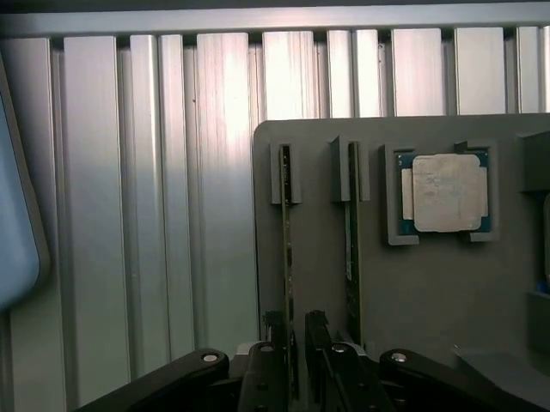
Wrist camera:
Question: What's the range from the camera to the ram? In cm, please. Reply in plain English.
Answer: 18.7 cm, roughly.

Question: Would you mind estimating how wide the processor chip is? In cm, please. Reply in plain English.
Answer: The processor chip: about 4.3 cm.

Question: What's the z-distance of the grey holder from the camera? In cm, please. Reply in plain English.
Answer: Approximately 20.0 cm.

